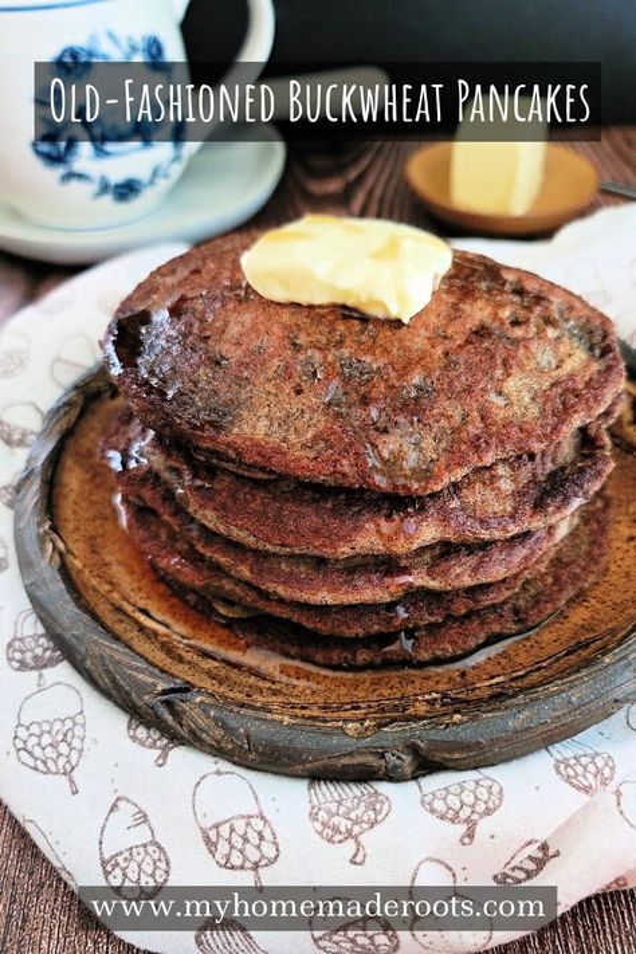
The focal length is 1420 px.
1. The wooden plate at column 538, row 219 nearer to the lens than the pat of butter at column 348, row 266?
No.
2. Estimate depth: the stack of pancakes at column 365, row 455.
Roughly 32.5 centimetres.
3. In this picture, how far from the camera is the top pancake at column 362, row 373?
About 33.7 centimetres from the camera.
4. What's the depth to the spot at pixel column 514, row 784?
The depth is 32.6 centimetres.
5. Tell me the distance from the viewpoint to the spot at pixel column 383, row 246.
Maybe 35.5 centimetres.
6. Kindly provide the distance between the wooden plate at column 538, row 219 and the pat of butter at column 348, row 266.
Best guess: 20.8 centimetres.
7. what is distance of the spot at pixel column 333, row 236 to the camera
Maybe 36.0 centimetres.
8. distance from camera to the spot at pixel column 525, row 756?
That's 33.1 centimetres.
